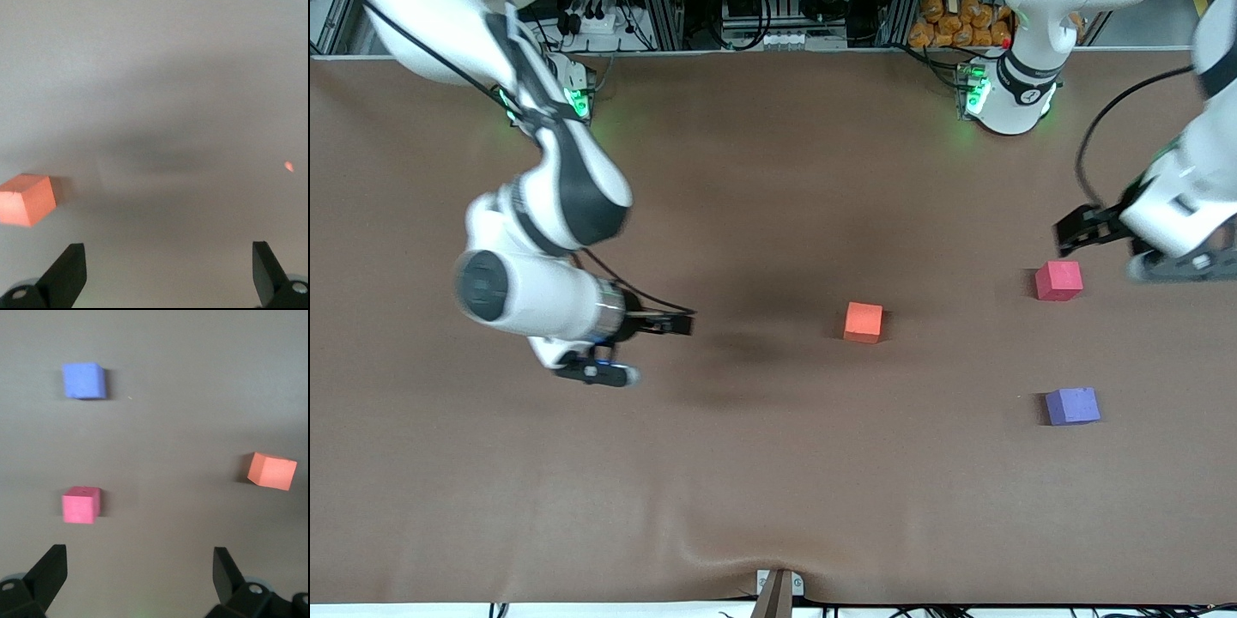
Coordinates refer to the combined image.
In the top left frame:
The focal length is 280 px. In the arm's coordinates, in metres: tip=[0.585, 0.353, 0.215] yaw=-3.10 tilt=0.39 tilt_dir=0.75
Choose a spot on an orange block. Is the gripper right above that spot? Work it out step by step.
Orange block: at (24, 198)
Going straight down, the gripper lands at: (228, 130)
Error right in the image ≈ -0.294 m
Error up in the image ≈ -0.112 m
Image right, in the arm's axes = (cos(yaw), sin(yaw)) = (cos(-3.10), sin(-3.10)) = (-0.999, -0.042)
Image up, in the arm's axes = (-sin(yaw), cos(yaw)) = (0.042, -0.999)
Move = error right · image right + error up · image up = -0.294 · (-0.999, -0.042) + (-0.112) · (0.042, -0.999) = (0.289, 0.124) m
New position = tip + move = (0.585, 0.353) + (0.289, 0.124) = (0.874, 0.477) m
Length of the move = √(0.289² + 0.124²) = 0.314 m
Lined up (within 0.02 m)? 0.314 ≥ 0.02, so no
